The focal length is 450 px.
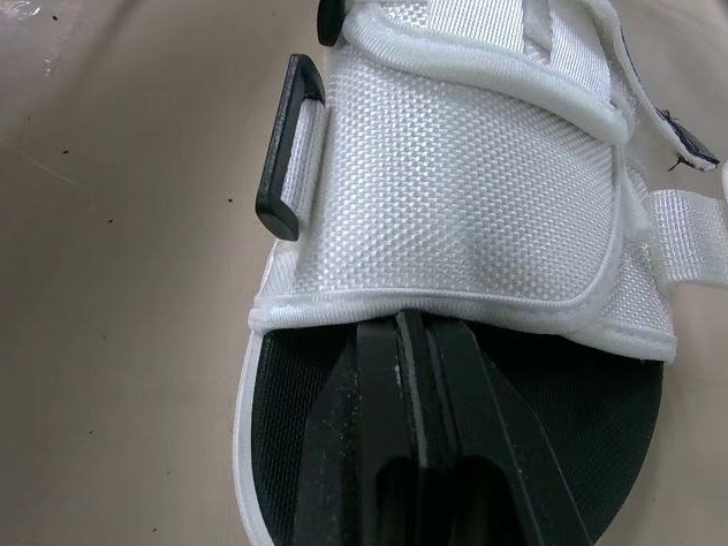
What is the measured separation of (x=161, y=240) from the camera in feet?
0.408

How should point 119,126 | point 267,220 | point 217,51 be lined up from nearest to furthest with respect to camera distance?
point 267,220, point 119,126, point 217,51

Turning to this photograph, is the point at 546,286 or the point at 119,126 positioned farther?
the point at 119,126

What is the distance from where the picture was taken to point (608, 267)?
10.2 centimetres

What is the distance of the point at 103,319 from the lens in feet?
0.361

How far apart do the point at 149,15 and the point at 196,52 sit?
2.8 centimetres

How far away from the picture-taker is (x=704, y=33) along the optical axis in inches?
11.16

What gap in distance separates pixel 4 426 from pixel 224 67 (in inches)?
5.25

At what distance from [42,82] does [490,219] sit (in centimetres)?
15.2

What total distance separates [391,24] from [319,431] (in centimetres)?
8.3

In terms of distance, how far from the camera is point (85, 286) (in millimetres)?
113

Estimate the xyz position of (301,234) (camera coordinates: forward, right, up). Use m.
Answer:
(0.091, -0.013, 0.008)

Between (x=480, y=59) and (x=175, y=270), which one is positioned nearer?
(x=480, y=59)

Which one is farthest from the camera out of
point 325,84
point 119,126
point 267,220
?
point 119,126

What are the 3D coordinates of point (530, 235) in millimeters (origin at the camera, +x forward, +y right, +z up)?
(91, 34, 8)

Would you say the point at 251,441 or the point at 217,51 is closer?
the point at 251,441

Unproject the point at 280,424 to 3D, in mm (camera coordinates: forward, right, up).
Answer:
(88, -17, -30)

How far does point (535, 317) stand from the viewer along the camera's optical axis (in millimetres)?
89

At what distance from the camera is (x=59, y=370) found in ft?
0.334

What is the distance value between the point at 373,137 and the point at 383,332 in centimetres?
4.1

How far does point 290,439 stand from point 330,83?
0.078m

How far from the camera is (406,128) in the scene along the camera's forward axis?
92 millimetres

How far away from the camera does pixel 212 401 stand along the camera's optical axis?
10.6cm
